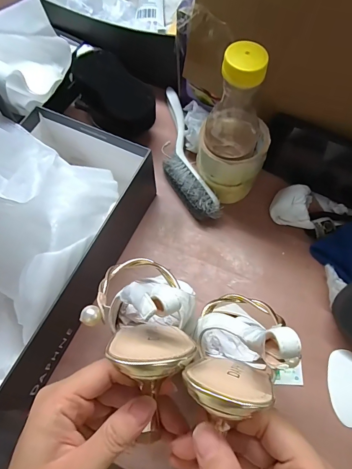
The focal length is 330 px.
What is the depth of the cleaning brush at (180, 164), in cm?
46.3
